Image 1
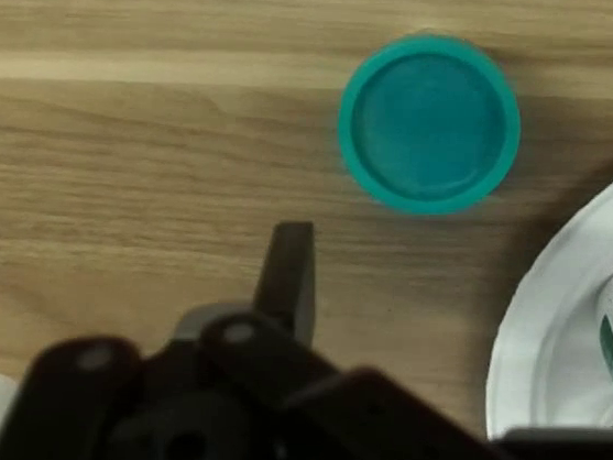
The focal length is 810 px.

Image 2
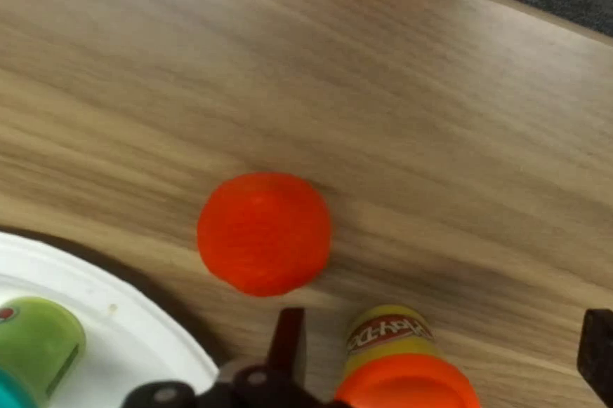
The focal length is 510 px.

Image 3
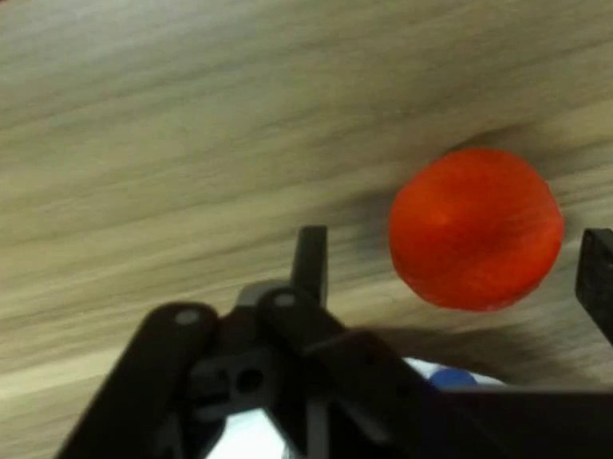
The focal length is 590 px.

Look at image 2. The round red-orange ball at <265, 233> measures 44 millimeters across.
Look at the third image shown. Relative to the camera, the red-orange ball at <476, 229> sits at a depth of 135 millimeters.
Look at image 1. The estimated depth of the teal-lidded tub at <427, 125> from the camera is 227 millimeters.
